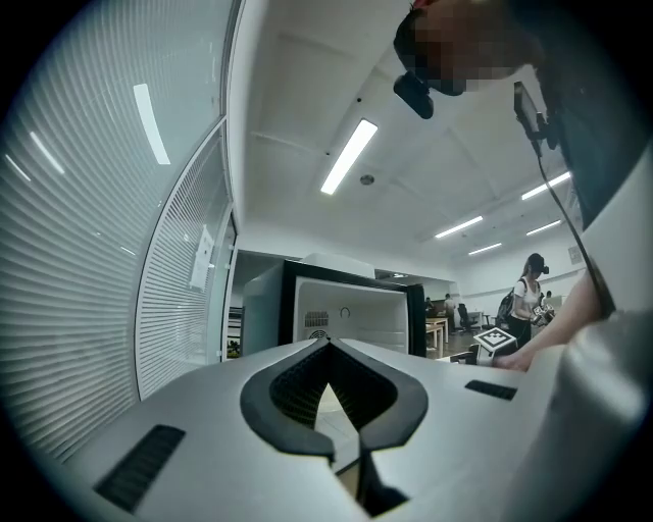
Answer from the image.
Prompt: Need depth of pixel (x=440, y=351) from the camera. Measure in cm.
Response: roughly 250 centimeters

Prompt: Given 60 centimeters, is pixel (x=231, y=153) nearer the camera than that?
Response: no

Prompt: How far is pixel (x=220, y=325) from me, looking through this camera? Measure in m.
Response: roughly 2.11 meters

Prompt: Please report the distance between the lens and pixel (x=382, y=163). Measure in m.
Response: roughly 2.43 meters

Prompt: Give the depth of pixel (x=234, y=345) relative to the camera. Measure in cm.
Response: roughly 268 centimeters

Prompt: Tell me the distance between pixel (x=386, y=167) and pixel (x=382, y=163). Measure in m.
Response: roughly 0.13 meters

